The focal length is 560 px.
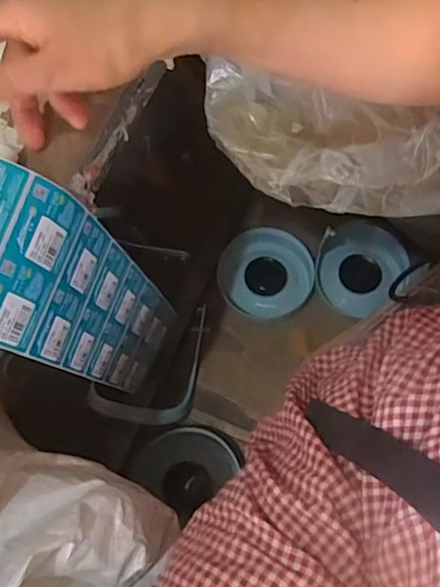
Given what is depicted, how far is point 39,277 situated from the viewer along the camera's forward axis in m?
0.383

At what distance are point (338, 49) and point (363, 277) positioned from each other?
0.634 meters

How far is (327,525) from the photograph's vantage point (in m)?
0.420

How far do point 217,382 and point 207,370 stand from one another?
0.025m

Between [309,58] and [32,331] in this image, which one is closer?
[309,58]

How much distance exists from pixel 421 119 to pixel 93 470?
1.376ft

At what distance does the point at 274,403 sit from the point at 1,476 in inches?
19.29

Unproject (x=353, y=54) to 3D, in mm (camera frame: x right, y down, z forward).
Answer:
(83, -148, 337)

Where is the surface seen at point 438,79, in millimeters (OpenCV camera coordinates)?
(144, -140, 358)

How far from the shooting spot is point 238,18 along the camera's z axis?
309 mm

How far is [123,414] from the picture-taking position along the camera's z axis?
0.817 meters

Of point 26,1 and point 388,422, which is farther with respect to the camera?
point 388,422

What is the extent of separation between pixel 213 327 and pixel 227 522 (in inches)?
20.01

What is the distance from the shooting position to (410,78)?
353 millimetres

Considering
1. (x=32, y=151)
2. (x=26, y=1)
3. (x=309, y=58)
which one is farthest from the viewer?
(x=32, y=151)

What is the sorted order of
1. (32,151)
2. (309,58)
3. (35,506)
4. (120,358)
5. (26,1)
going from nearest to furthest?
(26,1) → (309,58) → (32,151) → (35,506) → (120,358)

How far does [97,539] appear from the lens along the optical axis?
46.8 centimetres

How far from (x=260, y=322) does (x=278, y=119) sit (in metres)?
0.437

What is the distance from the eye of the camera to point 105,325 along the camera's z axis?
51.4 centimetres

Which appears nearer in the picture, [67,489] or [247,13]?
[247,13]

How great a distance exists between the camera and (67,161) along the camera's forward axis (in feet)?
1.276

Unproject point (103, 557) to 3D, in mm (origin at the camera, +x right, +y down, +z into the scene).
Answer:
(-93, 210, 463)

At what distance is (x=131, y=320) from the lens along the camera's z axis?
576 mm
